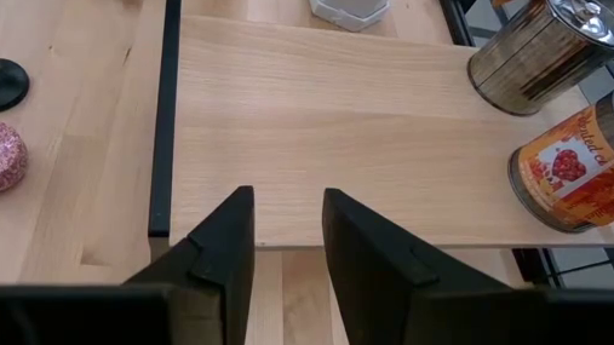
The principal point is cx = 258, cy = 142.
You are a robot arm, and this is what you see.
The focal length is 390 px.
Along the camera's axes (x right, y forward, z up), how many mm is the orange label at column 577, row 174 from the gripper's fingertips in x, in y, and in z? Make each value positive if it lies on that axis's positive side of the fingertips.
(202, 148, -5)

